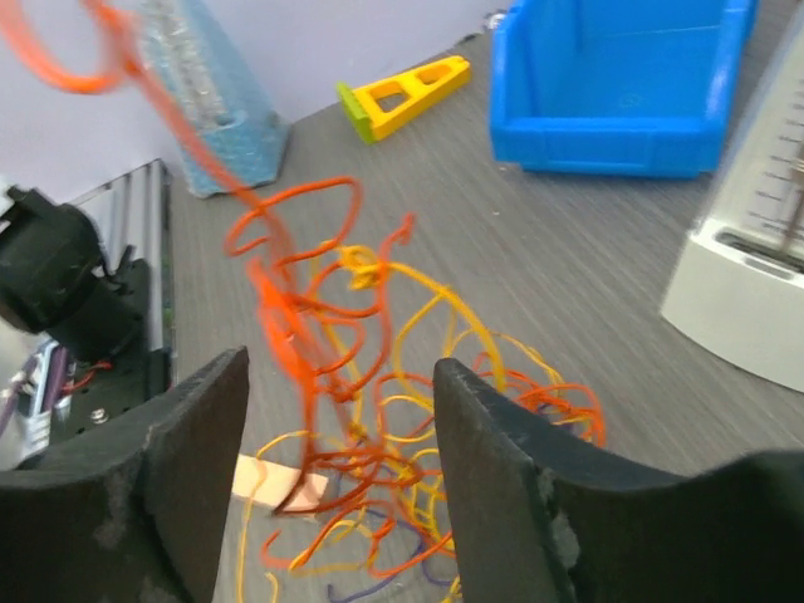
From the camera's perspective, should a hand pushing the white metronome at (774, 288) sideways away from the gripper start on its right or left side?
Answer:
left
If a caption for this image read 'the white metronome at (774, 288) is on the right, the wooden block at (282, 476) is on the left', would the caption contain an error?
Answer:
no
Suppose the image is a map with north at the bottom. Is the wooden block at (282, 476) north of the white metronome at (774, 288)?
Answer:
yes
